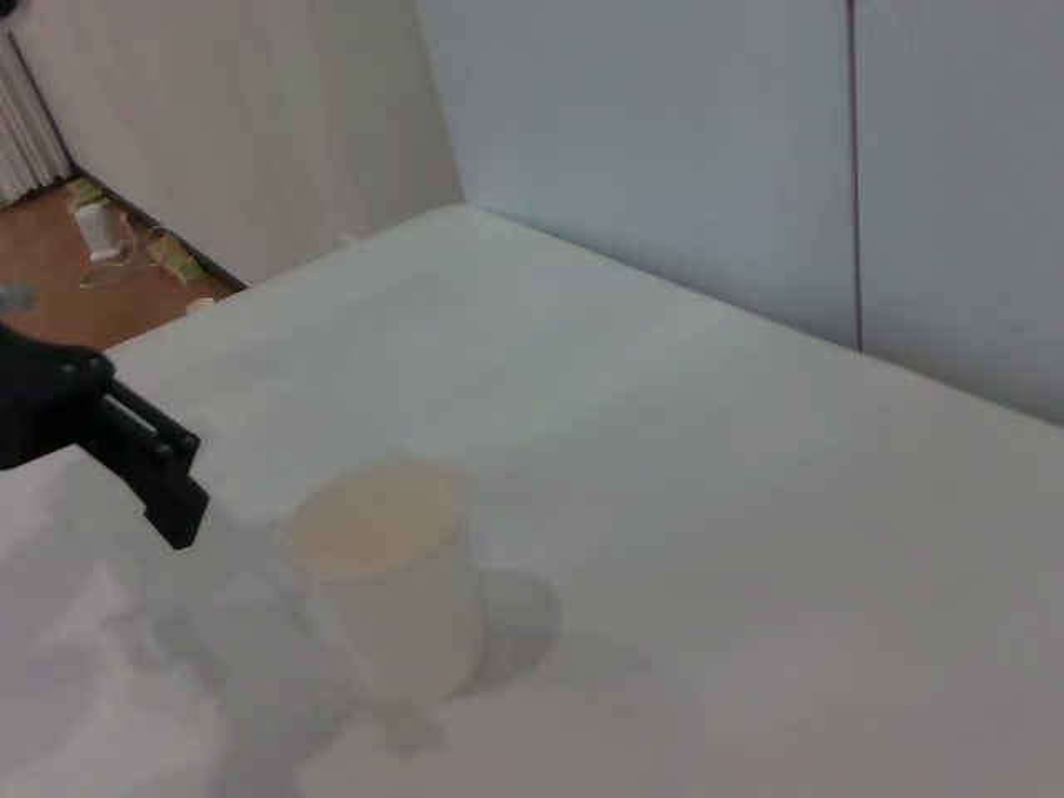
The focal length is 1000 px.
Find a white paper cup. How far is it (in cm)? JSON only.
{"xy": [388, 577], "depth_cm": 35.0}
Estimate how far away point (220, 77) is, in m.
1.46
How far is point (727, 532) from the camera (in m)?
0.45
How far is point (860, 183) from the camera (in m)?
0.51
